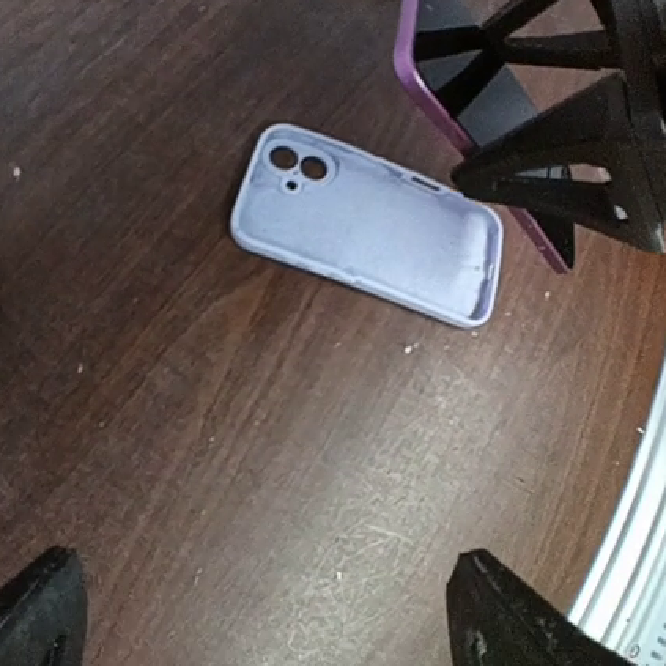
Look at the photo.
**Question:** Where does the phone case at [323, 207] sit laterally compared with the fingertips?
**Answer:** Approximately 2.9 centimetres to the right.

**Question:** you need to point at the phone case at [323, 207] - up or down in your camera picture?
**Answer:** Up from the camera's view.

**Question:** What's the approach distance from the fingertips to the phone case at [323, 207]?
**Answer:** 21.5 centimetres in the pointing direction.

